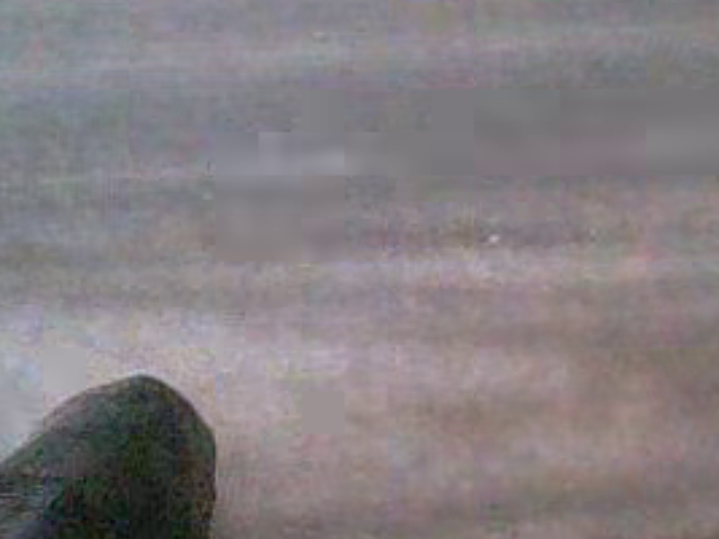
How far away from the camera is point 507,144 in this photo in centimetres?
14.3

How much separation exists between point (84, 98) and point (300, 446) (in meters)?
0.062

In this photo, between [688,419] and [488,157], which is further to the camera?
[488,157]

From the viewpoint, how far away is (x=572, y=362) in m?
0.117

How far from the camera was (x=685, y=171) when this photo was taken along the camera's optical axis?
140 mm

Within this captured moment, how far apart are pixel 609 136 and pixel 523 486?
58 mm

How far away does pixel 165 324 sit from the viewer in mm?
119

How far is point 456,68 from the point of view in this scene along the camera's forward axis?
6.08 inches

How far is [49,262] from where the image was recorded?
0.411 ft

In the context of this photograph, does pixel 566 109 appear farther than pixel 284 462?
Yes

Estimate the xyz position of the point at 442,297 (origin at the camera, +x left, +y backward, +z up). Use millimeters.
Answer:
(-9, -123, -3)

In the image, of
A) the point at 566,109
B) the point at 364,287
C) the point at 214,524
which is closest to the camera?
the point at 214,524

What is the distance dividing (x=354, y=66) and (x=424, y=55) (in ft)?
0.034

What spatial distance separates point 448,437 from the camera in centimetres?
11.0

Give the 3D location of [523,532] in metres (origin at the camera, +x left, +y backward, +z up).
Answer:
(-0.016, -0.103, -0.026)

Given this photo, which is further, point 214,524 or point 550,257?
point 550,257

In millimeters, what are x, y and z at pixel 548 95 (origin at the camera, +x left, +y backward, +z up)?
(-26, -151, 24)

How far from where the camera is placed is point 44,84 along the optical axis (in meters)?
0.147

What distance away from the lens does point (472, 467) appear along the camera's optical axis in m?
0.107

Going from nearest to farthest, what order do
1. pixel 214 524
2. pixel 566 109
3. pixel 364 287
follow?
1. pixel 214 524
2. pixel 364 287
3. pixel 566 109

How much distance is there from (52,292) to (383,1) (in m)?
0.071

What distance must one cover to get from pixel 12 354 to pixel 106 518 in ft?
0.134
